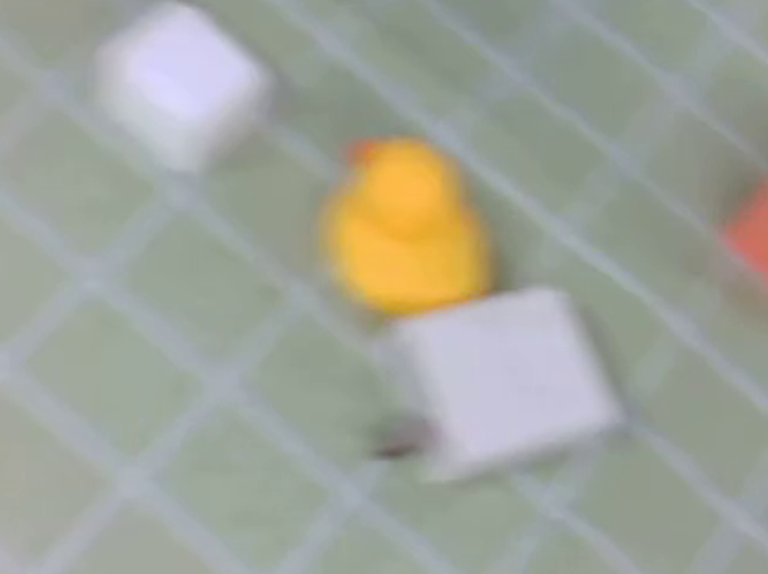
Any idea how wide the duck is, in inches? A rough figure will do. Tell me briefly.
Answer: 2 inches
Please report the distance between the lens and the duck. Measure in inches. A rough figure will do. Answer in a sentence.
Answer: Its depth is about 17 inches.
